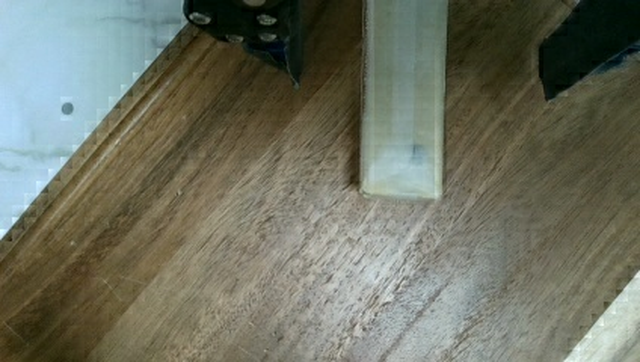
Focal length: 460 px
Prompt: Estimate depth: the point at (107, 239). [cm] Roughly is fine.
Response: ~22cm

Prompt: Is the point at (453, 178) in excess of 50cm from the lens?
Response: no

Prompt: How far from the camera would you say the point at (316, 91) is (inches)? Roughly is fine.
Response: ~8in

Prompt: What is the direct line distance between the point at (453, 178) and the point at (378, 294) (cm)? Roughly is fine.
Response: ~6cm

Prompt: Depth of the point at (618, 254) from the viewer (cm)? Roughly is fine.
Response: ~21cm

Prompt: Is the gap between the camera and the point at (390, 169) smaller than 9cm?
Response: no

